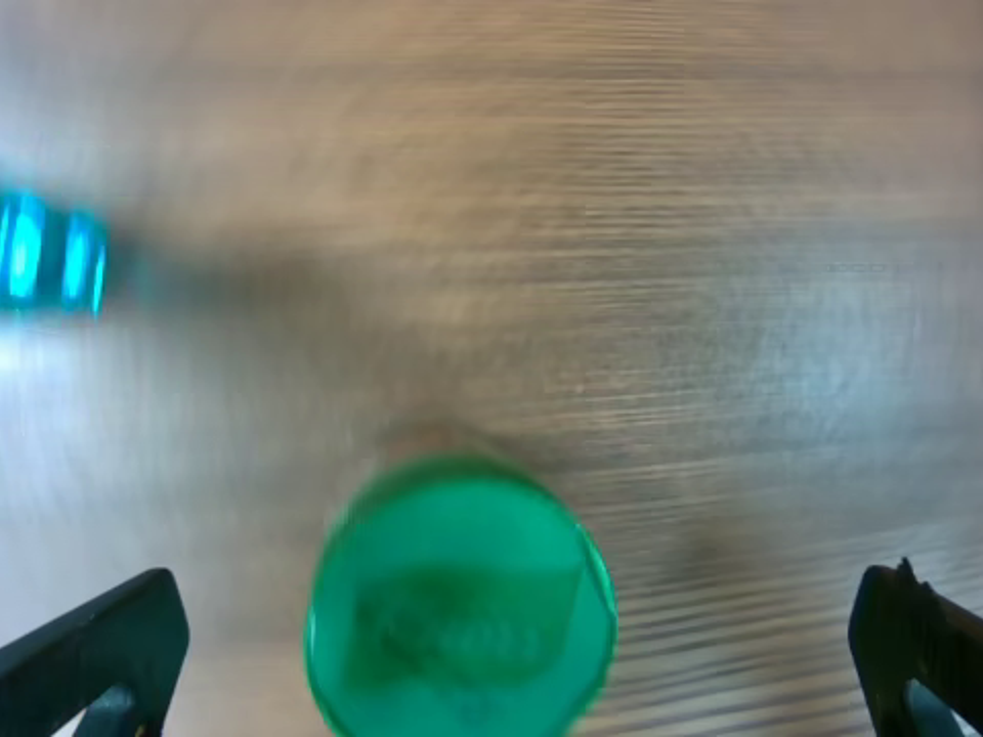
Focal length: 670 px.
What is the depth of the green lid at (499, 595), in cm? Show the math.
True size ≈ 6.2 cm
Edge pixels: (312, 595), (613, 595)
Size in pixels = 613 - 312 = 301 px
Depth = focal length · true size / size in pixels = 670 · 6.2 / 301 = 13.8 cm
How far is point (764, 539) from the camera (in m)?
0.243
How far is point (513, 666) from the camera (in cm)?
13.7
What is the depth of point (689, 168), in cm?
23.1
